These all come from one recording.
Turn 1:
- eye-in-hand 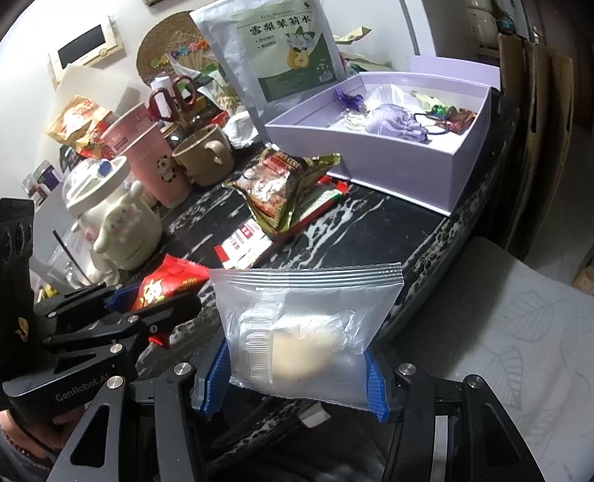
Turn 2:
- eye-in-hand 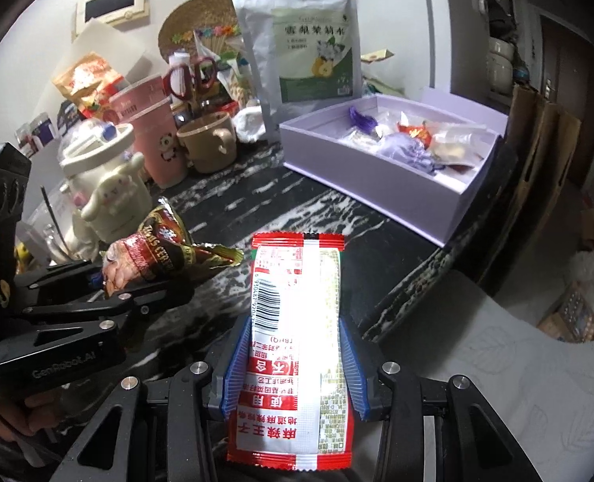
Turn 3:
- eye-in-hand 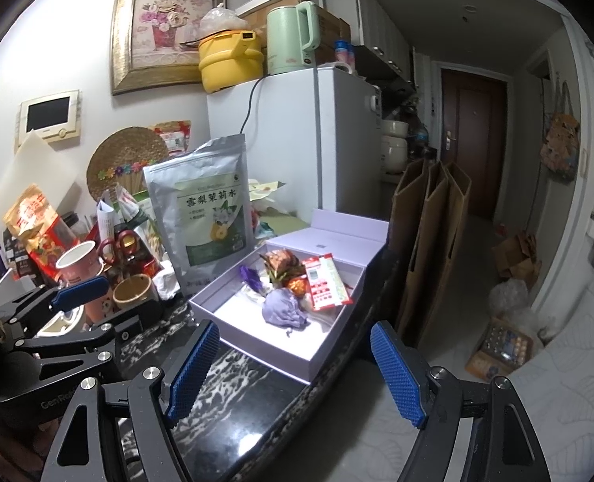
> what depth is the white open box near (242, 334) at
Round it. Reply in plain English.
Around 31 centimeters.
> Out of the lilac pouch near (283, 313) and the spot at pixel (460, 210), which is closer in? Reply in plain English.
It looks like the lilac pouch near (283, 313) is nearer.
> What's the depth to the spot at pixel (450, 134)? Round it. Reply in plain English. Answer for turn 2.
23 centimeters from the camera.
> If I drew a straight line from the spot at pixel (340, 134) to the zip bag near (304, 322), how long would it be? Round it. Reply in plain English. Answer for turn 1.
I'd say 17 centimeters.
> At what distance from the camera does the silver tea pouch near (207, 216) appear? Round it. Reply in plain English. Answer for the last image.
42 centimeters from the camera.
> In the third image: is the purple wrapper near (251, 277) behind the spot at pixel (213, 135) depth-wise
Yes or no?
no
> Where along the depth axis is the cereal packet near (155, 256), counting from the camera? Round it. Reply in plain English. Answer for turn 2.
I'd say 12 centimeters.
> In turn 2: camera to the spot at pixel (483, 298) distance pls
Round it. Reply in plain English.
Maybe 40 centimeters.
